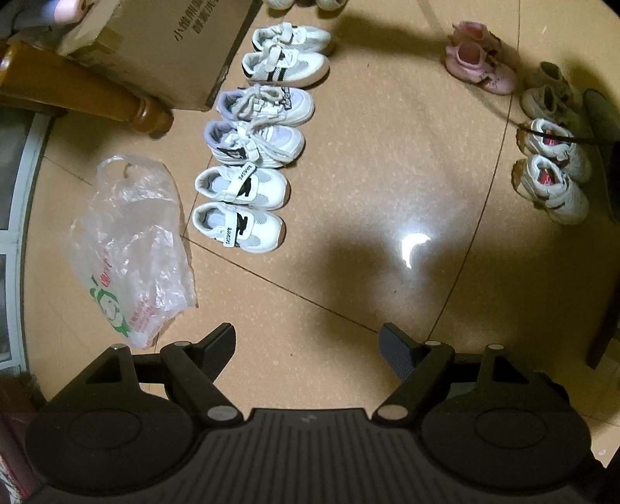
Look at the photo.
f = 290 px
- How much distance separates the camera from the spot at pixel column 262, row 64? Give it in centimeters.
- ~41.9 centimeters
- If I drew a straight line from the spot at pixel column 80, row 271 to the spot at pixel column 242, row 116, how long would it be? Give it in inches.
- ~20.4 inches
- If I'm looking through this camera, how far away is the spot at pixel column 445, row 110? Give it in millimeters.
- ~399 millimeters
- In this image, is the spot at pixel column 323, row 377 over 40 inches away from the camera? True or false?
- false
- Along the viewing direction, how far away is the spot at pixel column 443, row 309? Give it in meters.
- ~0.415 meters
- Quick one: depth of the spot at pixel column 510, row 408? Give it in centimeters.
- ~5.2 centimeters
